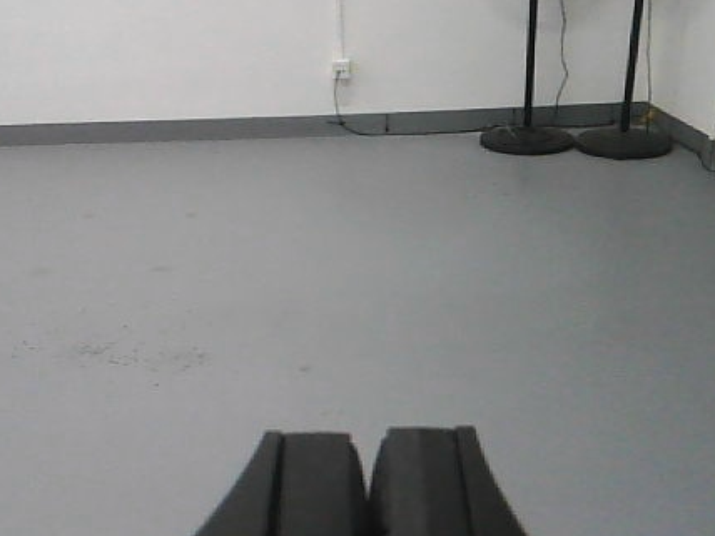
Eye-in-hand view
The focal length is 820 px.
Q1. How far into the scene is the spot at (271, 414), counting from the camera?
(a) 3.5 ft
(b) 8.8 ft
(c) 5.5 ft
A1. (c)

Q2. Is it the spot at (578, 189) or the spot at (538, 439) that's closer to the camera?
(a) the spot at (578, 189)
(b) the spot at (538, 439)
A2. (b)

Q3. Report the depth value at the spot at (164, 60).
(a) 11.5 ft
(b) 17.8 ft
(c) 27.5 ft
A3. (a)

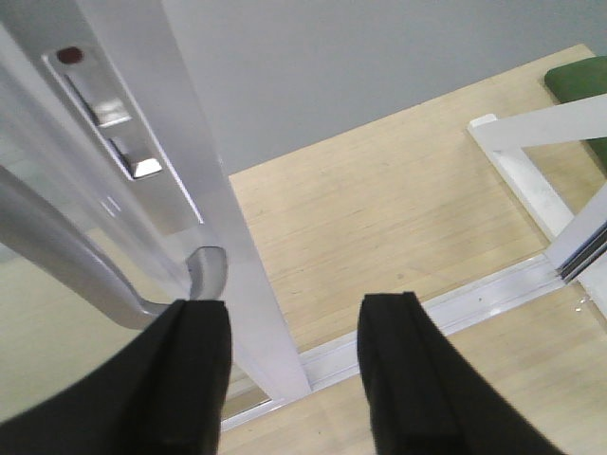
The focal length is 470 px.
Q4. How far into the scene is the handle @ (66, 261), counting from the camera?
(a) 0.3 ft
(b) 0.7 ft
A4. (b)

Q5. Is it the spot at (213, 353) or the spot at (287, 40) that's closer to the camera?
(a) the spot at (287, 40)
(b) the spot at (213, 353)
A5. (b)

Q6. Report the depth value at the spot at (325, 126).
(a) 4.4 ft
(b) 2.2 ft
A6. (a)

